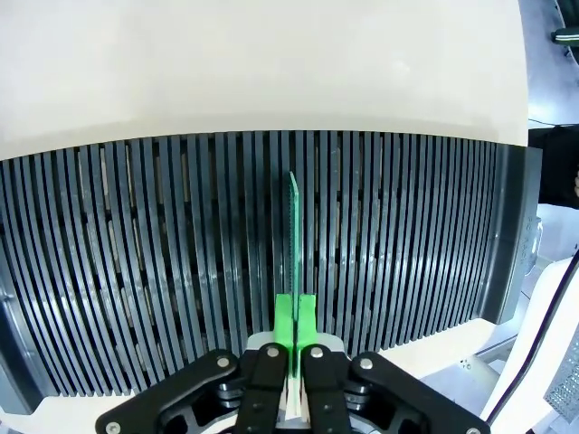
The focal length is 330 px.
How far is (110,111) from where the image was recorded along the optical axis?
0.17m

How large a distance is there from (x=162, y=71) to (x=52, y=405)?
293mm

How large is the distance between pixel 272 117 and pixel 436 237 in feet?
0.52

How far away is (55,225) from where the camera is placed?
0.517ft

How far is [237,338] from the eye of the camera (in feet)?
0.69

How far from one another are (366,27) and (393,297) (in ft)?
0.69

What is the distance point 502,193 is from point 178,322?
29.4 cm

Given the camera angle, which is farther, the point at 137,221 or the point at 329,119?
the point at 329,119

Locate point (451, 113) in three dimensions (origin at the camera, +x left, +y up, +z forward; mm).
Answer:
(-141, 97, 247)

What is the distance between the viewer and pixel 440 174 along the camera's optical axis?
0.23m

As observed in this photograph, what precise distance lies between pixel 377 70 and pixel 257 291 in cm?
18.1

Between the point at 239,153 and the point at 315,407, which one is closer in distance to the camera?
the point at 315,407

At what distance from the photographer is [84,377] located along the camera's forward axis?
183 millimetres

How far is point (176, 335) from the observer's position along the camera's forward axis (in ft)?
0.65

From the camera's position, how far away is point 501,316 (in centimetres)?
27.2

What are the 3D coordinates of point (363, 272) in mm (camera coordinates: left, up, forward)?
(-53, -34, 229)

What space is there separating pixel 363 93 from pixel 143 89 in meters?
0.15

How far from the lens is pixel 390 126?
233 millimetres

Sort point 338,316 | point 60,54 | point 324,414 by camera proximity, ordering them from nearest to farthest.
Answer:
point 324,414, point 60,54, point 338,316

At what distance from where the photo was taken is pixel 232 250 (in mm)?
197

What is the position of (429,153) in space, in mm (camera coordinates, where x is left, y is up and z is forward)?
(-103, 53, 222)

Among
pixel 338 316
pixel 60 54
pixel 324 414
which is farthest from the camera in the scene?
pixel 338 316

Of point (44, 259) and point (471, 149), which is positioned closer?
point (44, 259)
